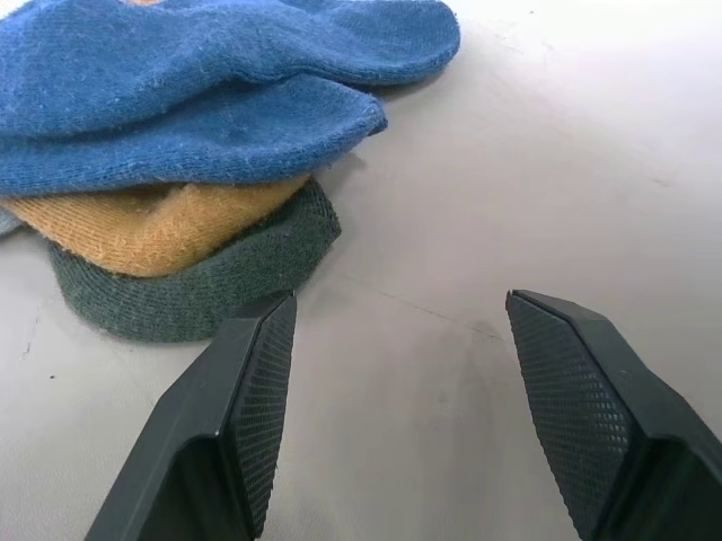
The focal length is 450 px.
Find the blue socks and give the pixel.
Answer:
(203, 102)

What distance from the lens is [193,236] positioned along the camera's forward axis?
0.11 m

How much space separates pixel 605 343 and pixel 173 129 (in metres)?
0.11

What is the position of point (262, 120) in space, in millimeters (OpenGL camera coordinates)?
(-28, 44, -128)

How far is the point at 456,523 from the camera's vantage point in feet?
0.27

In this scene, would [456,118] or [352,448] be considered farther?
[456,118]

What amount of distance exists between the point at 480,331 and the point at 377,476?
4.2cm

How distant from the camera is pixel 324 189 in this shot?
0.432 feet

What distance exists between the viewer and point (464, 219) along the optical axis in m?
0.13

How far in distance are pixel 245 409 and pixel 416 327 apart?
0.05m

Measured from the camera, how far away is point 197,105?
0.407 ft

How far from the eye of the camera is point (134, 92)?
4.38 inches

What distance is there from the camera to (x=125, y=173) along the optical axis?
103 mm

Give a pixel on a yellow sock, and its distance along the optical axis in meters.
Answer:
(146, 220), 0.107 meters

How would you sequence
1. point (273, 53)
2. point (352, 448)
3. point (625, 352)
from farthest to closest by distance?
1. point (273, 53)
2. point (352, 448)
3. point (625, 352)

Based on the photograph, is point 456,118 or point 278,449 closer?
point 278,449

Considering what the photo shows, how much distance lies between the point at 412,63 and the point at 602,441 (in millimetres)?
144

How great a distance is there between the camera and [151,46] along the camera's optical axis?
4.71 inches

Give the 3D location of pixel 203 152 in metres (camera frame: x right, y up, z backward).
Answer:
(-0.037, 0.028, -0.103)

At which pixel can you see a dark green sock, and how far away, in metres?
(192, 282), 0.106 metres
